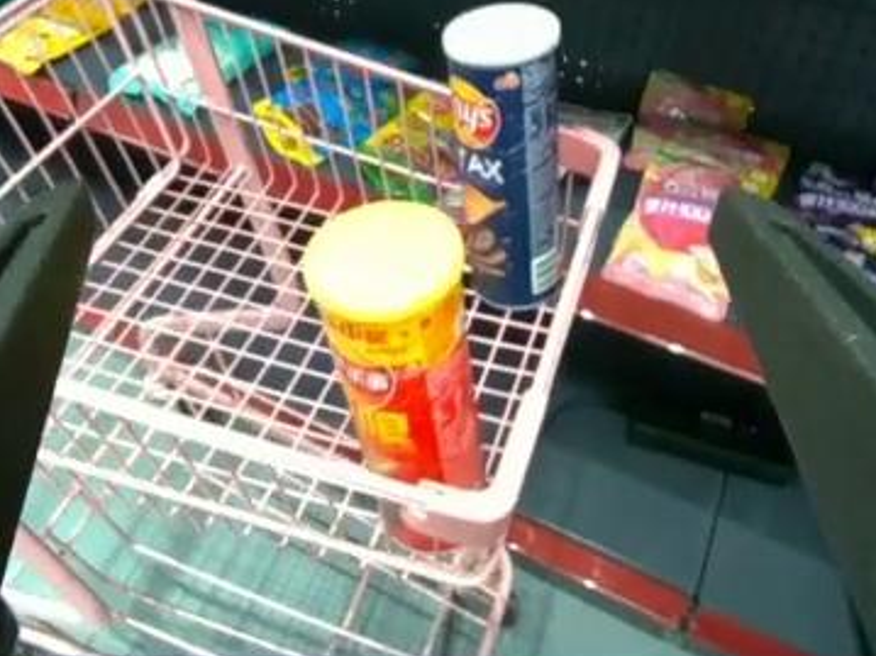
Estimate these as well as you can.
Please report the distance between the lens and the red can. Reply in plain English. The camera depth at the red can is 34.6 cm.
Can the camera see the blue can right now? Reply YES or NO. YES.
